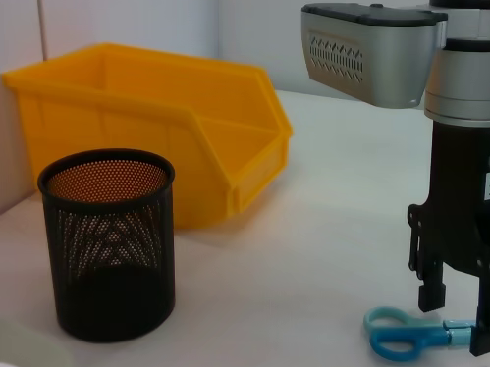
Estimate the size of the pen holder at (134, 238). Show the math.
Real size ≈ 12.8 cm
Edge pixels: (105, 150), (107, 342)
Size in the image = √((107 - 105)² + (342 - 150)²) = 192 px
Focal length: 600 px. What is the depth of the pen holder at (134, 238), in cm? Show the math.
Distance = focal length · real size / size in the image = 600 · 12.8 / 192 = 40.0 cm
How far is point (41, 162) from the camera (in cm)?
54.8
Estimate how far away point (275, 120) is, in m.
0.589
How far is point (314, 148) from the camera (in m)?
0.718
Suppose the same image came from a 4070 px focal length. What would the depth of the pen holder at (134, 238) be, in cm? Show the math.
Distance = focal length · real size / size in the image = 4070 · 12.8 / 192 = 271.3 cm
